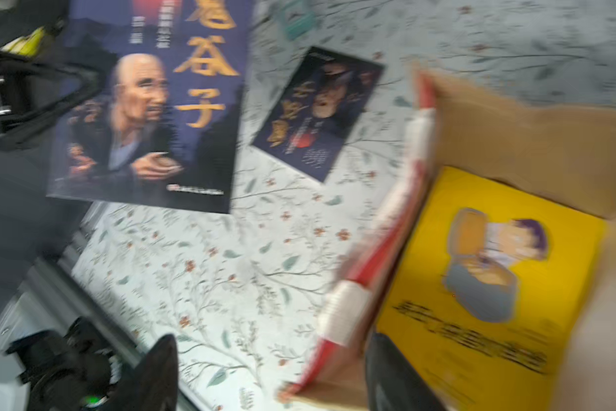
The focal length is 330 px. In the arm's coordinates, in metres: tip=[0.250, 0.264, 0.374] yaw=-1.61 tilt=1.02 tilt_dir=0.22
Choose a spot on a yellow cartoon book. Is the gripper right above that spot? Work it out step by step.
Yellow cartoon book: pixel (493, 276)
Going straight down, the gripper lands at: (399, 362)
Error right in the image ≈ 0.106 m
Error up in the image ≈ 0.070 m
Image right, in the arm's axes = (cos(yaw), sin(yaw)) = (cos(-1.61), sin(-1.61)) = (-0.039, -0.999)
Image up, in the arm's axes = (-sin(yaw), cos(yaw)) = (0.999, -0.039)
Move = error right · image right + error up · image up = 0.106 · (-0.039, -0.999) + 0.070 · (0.999, -0.039) = (0.066, -0.109) m
New position = tip + move = (0.250, 0.264) + (0.066, -0.109) = (0.316, 0.155) m
Distance to move = √(0.066² + (-0.109)²) = 0.127 m
Lined up (within 0.02 m)? 0.127 ≥ 0.02, so no
